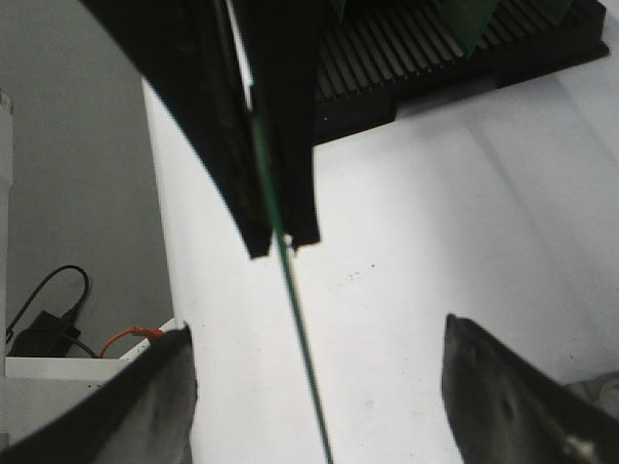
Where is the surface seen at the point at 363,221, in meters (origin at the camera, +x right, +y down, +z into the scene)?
(0.038, -0.007, 0.360)

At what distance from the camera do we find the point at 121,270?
1199mm

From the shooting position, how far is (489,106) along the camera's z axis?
393 millimetres

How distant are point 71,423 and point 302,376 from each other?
0.809 ft

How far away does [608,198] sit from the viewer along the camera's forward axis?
341mm

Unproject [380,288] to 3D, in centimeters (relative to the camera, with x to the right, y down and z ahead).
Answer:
(4.7, 3.7, 33.4)

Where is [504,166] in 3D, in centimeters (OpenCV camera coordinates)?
(14.1, -4.7, 36.5)

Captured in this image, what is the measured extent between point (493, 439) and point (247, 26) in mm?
83

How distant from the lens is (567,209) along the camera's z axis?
34.1 centimetres

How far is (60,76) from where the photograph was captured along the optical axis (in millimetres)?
1552

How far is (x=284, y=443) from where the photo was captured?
29.8 centimetres

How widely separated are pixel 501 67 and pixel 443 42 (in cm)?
4.8

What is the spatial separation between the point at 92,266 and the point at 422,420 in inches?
42.96

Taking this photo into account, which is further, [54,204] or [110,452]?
[54,204]

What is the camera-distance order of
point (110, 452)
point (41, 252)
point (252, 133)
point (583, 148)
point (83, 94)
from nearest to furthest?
point (110, 452) < point (252, 133) < point (583, 148) < point (41, 252) < point (83, 94)

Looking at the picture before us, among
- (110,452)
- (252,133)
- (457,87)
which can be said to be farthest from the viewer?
(457,87)

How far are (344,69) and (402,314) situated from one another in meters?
0.193

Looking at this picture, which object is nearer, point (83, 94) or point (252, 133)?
point (252, 133)

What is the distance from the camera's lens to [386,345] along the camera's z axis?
31.5 cm

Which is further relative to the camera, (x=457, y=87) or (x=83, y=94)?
(x=83, y=94)

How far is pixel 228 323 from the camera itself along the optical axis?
0.338 metres

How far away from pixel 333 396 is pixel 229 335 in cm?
7.9

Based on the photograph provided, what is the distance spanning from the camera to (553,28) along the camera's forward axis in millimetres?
377
